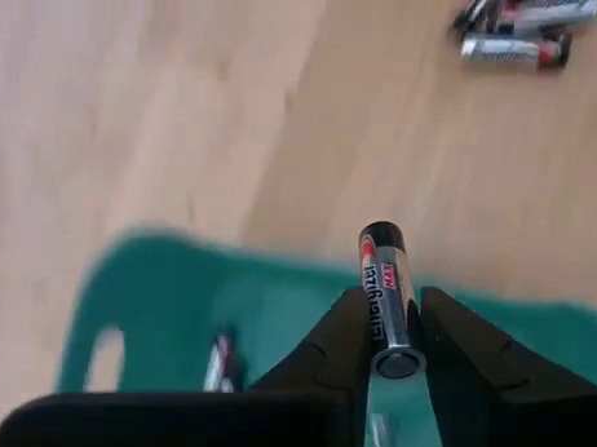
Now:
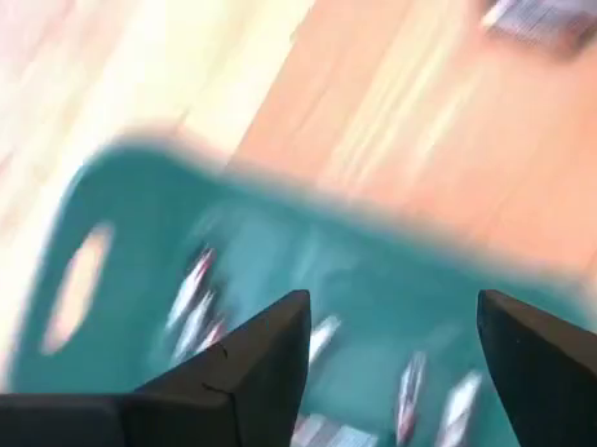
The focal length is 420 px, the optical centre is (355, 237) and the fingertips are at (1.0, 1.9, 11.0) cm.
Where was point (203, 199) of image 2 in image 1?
[215, 281]
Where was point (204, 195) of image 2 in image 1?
[215, 276]
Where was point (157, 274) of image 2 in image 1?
[181, 365]
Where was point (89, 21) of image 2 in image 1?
[109, 136]
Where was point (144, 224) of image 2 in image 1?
[160, 316]
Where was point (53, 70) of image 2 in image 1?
[83, 186]
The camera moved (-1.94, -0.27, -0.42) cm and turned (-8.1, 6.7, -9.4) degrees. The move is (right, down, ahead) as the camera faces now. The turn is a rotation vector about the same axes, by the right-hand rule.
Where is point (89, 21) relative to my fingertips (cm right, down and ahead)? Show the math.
In image 1: (109, 136)
Lens distortion: small
Without the rotation = (109, 136) rotated by (8.1, -6.7, 9.4) degrees = (50, 10)
Disparity in x = 50 - 89 = -39 px
Pixels from centre = 50 - 355 = -305 px
Depth = (focal length * move right - pixels from centre * move ahead) / disparity = (420 * (-1.94) - (-305) * (-0.42)) / (-39) = (-814.8 - 128.1) / (-39) = -942.9 / (-39) = 24.2 cm
Right of the camera ~ -15.5 cm
Down from the camera ~ -12.6 cm
From the fingertips = (right, down, depth) - fingertips = (-15.5, -12.6, 24.2) - (1.0, 1.9, 11.0) = (-16.5, -14.5, 13.2) cm
Is that point where the fingertips would close? no
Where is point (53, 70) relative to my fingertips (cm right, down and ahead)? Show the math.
In image 1: (83, 186)
Lens distortion: small
Without the rotation = (83, 186) rotated by (8.1, -6.7, 9.4) degrees = (14, 62)
Disparity in x = 14 - 53 = -39 px
Pixels from centre = 14 - 355 = -341 px
Depth = (focal length * move right - pixels from centre * move ahead) / disparity = (420 * (-1.94) - (-341) * (-0.42)) / (-39) = (-814.8 - 143.22) / (-39) = -958.02 / (-39) = 24.6 cm
Right of the camera ~ -17.9 cm
Down from the camera ~ -9.9 cm
From the fingertips = (right, down, depth) - fingertips = (-17.9, -9.9, 24.6) - (1.0, 1.9, 11.0) = (-18.9, -11.8, 13.6) cm
Is that point where the fingertips would close? no
